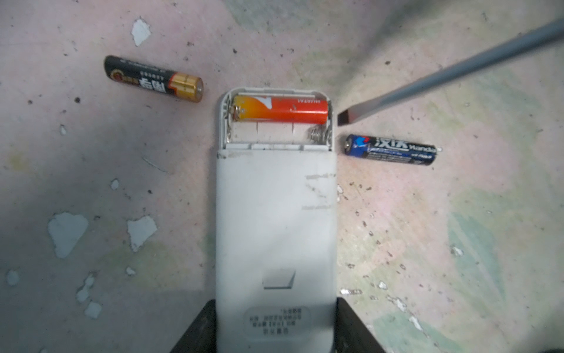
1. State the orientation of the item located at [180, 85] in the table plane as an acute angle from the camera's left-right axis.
Approximately 12°.
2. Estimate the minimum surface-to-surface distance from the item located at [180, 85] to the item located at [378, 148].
Approximately 73 mm.
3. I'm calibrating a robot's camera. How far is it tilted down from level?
Approximately 82°.
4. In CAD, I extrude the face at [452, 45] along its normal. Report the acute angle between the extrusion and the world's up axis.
Approximately 0°.
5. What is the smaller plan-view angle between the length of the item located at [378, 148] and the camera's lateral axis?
Approximately 5°.
